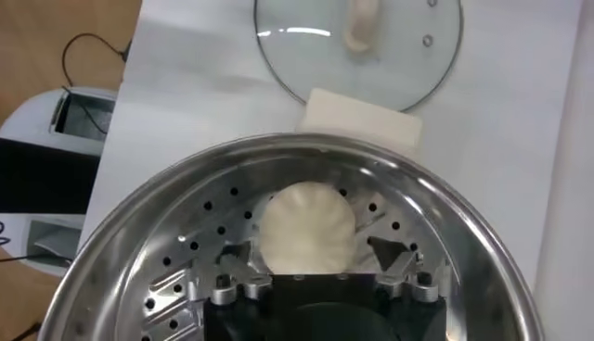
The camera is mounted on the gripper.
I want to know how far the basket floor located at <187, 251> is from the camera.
24.7 cm

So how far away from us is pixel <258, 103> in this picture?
40.3 cm

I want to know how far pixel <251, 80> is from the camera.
40.6 cm

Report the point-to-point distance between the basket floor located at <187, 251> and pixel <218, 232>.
2.9 cm

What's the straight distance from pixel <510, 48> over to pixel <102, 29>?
131.8 cm

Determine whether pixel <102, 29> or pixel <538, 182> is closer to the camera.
Pixel <538, 182>

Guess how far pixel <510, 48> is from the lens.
41.6 cm

